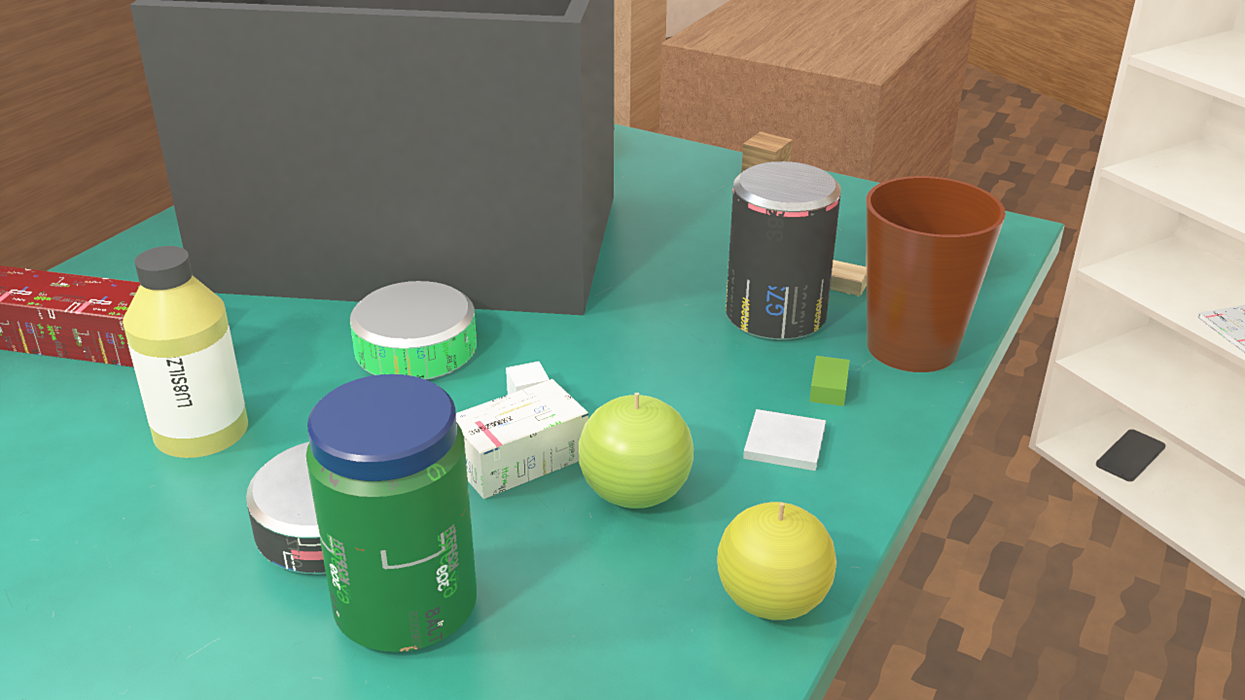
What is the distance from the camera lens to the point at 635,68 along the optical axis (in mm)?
2892

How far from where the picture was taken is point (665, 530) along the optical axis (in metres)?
0.698

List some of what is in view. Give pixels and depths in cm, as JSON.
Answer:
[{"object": "cup", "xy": [925, 267], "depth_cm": 78.0}, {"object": "jar", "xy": [393, 510], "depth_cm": 56.2}]

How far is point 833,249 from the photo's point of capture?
846 mm

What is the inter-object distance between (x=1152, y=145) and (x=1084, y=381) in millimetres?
407

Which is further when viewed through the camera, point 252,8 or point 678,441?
point 252,8

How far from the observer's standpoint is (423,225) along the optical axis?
34.17 inches

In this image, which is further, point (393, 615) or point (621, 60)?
point (621, 60)

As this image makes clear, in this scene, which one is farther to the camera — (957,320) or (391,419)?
(957,320)

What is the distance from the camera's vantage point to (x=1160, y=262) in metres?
2.036

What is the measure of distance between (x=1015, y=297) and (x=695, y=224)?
266 mm

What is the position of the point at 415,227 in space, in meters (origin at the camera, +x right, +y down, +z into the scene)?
(-0.149, -0.088, 0.870)

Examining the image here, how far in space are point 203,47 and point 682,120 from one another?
5.959ft

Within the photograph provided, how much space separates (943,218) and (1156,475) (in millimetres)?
1516

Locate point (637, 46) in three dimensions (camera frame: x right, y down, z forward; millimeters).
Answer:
(36, -721, 2870)

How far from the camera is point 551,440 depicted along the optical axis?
728mm

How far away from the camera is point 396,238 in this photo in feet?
2.876

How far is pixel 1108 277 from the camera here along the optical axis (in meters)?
1.991
